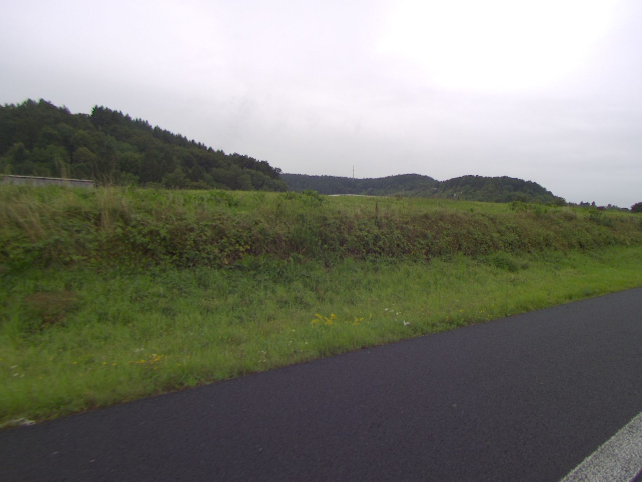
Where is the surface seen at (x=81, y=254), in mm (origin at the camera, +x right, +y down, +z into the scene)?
(-4412, 244, 8133)

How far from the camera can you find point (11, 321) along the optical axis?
20.2 feet

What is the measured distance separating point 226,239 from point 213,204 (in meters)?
2.92

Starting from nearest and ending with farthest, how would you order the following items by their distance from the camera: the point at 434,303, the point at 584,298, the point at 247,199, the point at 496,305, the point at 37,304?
the point at 37,304, the point at 496,305, the point at 434,303, the point at 584,298, the point at 247,199

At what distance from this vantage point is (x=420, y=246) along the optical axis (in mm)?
13974

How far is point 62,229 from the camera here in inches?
317

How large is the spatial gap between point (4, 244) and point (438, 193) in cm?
2259

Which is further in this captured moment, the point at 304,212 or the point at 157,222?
the point at 304,212

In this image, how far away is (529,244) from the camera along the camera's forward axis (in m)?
18.2

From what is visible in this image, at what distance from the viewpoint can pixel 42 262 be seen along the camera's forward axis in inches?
301

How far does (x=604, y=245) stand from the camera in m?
23.5

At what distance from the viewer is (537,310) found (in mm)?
8485

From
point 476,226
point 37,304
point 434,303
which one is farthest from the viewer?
point 476,226

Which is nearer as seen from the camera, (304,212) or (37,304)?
(37,304)

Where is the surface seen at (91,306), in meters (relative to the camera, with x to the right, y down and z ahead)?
(-3.61, 0.99, 6.96)

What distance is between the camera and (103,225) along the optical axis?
28.2ft

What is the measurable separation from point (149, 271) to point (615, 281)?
44.3 feet

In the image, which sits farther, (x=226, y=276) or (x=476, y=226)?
(x=476, y=226)

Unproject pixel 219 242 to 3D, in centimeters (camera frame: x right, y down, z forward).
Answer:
(-225, 4, 963)

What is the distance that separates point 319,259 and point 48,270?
19.3ft

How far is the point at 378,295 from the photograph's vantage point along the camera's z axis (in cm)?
975

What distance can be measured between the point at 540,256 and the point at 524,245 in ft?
2.46

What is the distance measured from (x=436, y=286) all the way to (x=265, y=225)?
4678 mm
